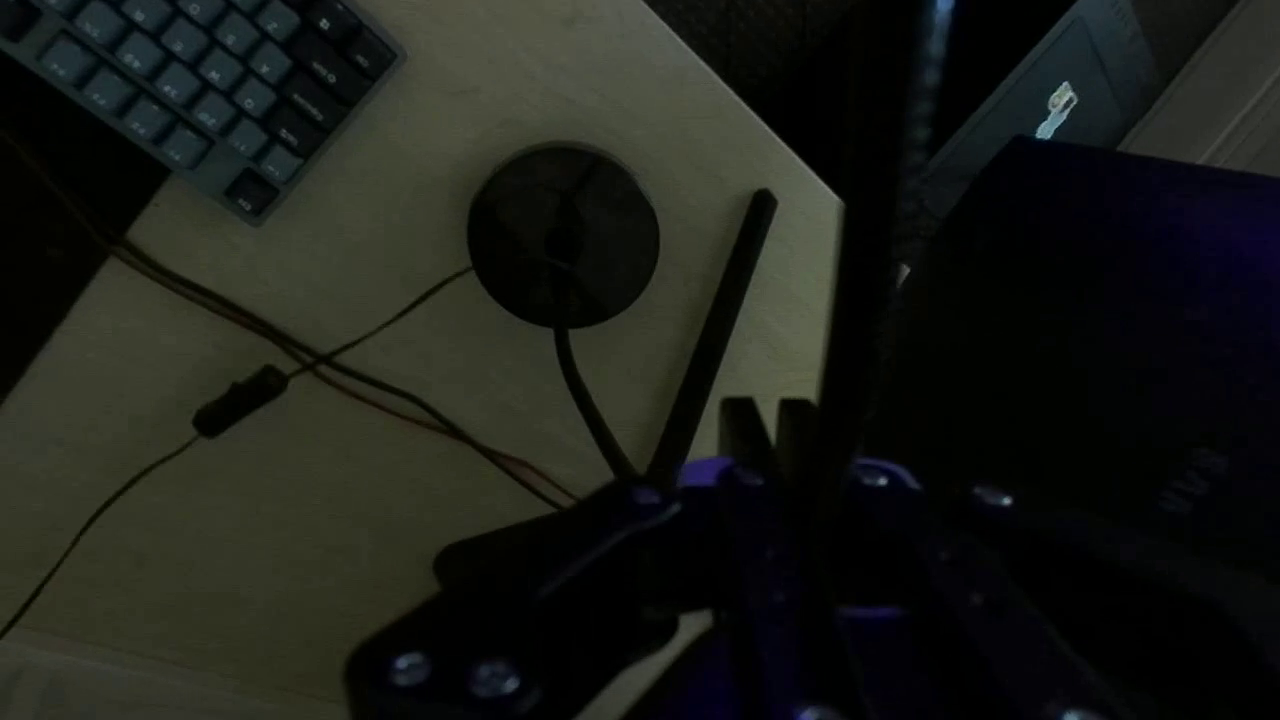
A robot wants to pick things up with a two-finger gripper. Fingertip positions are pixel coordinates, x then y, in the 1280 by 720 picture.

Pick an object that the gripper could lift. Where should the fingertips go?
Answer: [[548, 379], [590, 363]]

